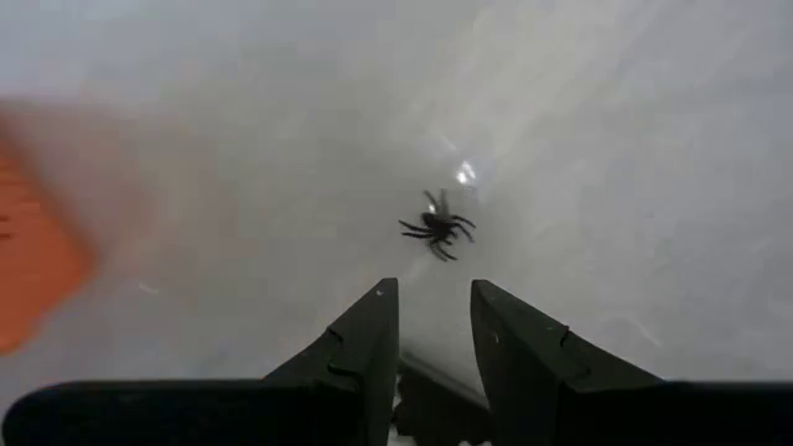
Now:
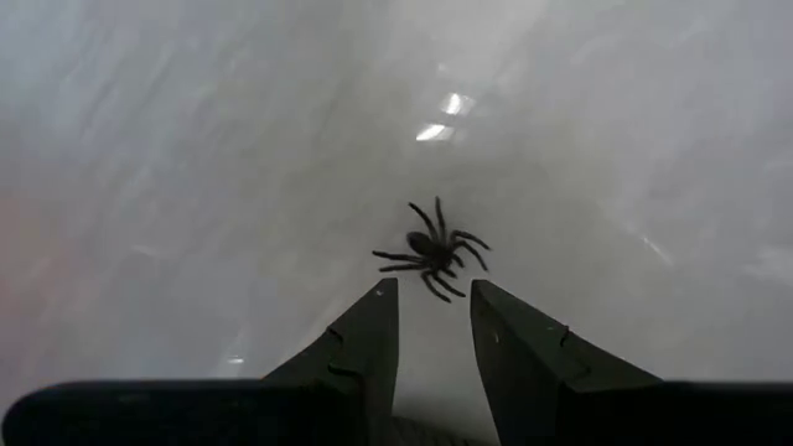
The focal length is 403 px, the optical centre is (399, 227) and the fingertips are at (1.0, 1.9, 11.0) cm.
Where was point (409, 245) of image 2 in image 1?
[421, 219]
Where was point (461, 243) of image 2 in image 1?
[456, 224]
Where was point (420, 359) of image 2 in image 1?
[422, 312]
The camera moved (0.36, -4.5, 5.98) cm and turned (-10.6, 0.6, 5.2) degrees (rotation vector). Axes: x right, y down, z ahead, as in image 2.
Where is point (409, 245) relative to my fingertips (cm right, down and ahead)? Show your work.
Same point in image 1: (421, 219)
Lens distortion: small
Corrected for the turn = (421, 219) rotated by (10.6, -0.6, -5.2) degrees = (413, 142)
Parallax in y = 142 - 245 = -103 px
Pixels from centre = 142 - 227 = -85 px
Depth = (focal length * move down - pixels from centre * move ahead) / parallax = (403 * (-4.5) - (-85) * 5.98) / (-103) = (-1813.5 - (-508.3)) / (-103) = -1305.2 / (-103) = 12.7 cm
Right of the camera = (x - centre x) * depth / focal length = (409 - 399) * 12.7 / 403 = 0.3 cm
Down from the camera = (y - centre y) * depth / focal length = (245 - 227) * 12.7 / 403 = 0.6 cm
From the fingertips = (right, down, depth) - fingertips = (0.3, 0.6, 12.7) - (1.0, 1.9, 11.0) = (-0.7, -1.3, 1.7) cm
Between the fingers? no
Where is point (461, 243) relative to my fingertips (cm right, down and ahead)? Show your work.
Same point in image 1: (456, 224)
Lens distortion: small
Corrected for the turn = (456, 224) rotated by (10.6, -0.6, -5.2) degrees = (449, 144)
Parallax in y = 144 - 243 = -99 px
Pixels from centre = 144 - 227 = -83 px
Depth = (focal length * move down - pixels from centre * move ahead) / parallax = (403 * (-4.5) - (-83) * 5.98) / (-99) = (-1813.5 - (-496.34)) / (-99) = -1317.16 / (-99) = 13.3 cm
Right of the camera = (x - centre x) * depth / focal length = (461 - 399) * 13.3 / 403 = 2.0 cm
Down from the camera = (y - centre y) * depth / focal length = (243 - 227) * 13.3 / 403 = 0.5 cm
From the fingertips = (right, down, depth) - fingertips = (2.0, 0.5, 13.3) - (1.0, 1.9, 11.0) = (1.0, -1.4, 2.3) cm
Between the fingers? no
